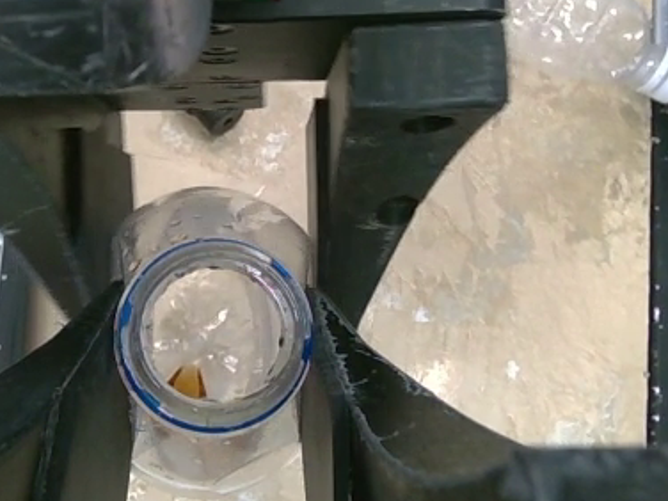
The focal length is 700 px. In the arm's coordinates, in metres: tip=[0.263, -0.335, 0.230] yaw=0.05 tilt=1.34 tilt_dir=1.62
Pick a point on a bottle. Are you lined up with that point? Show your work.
Bottle: pixel (578, 27)
Going straight down, the gripper lands at: (218, 299)
Offset right in the image ~ 0.206 m
Offset up in the image ~ 0.230 m
Image right, in the arm's axes = (cos(yaw), sin(yaw)) = (cos(0.05), sin(0.05)) = (0.999, 0.050)
Image up, in the arm's axes = (-sin(yaw), cos(yaw)) = (-0.050, 0.999)
Move = offset right * image right + offset up * image up = 0.206 * (0.999, 0.050) + 0.230 * (-0.050, 0.999) = (0.194, 0.240) m
New position = tip + move = (0.263, -0.335) + (0.194, 0.240) = (0.457, -0.095) m
Distance to move = sqrt(0.194**2 + 0.240**2) = 0.309 m
Lined up (within 0.02 m)? 0.309 >= 0.02, so no
